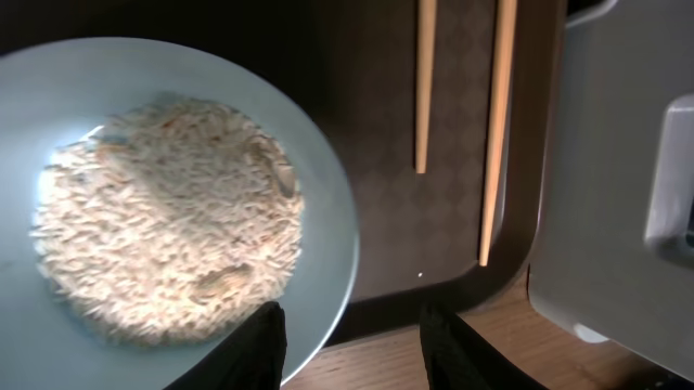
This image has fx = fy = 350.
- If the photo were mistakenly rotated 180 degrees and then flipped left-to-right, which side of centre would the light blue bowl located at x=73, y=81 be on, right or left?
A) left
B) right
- A
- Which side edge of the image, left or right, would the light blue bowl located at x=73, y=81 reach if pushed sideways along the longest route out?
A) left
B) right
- B
